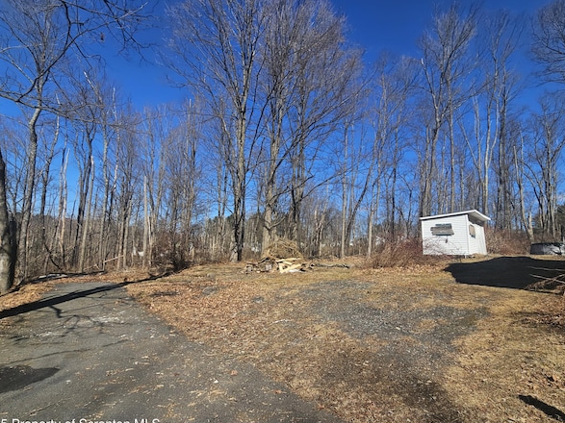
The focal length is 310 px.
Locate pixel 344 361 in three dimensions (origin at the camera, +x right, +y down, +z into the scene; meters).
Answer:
(0.80, 1.96, 4.03)

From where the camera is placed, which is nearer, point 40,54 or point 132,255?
point 40,54

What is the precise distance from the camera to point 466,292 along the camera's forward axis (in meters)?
7.35

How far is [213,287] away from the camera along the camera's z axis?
9.41 m

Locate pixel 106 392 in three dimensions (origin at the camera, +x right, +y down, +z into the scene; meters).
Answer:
(-1.89, 1.95, 3.27)

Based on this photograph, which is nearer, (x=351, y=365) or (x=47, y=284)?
(x=351, y=365)

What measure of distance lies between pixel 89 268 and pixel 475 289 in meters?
21.4

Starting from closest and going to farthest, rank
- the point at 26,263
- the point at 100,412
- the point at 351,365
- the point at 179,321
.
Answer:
the point at 100,412 → the point at 351,365 → the point at 179,321 → the point at 26,263

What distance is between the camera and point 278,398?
3186 mm

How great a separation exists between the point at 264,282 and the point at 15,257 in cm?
723

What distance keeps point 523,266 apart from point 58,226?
3422 cm

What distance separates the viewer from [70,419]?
108 inches

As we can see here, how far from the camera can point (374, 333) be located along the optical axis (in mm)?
5048

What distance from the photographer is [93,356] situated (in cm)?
432

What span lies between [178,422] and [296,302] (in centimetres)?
469

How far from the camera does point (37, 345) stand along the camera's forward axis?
186 inches

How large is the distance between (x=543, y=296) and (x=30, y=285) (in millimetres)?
13843

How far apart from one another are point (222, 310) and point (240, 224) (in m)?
10.1

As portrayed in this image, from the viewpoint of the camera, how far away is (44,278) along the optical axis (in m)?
12.1

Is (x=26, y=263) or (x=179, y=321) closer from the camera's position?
(x=179, y=321)

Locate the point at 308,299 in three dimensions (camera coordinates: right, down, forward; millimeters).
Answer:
(620, 2122, 7458)

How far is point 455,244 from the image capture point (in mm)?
17404

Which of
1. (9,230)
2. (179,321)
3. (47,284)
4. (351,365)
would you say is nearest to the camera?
(351,365)
